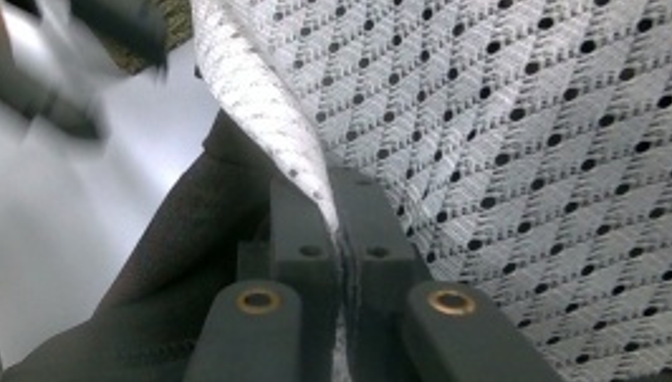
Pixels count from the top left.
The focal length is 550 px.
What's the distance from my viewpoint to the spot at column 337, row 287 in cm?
8.6
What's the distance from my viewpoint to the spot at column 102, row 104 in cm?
29.9
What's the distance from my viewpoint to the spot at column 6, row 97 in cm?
14.2
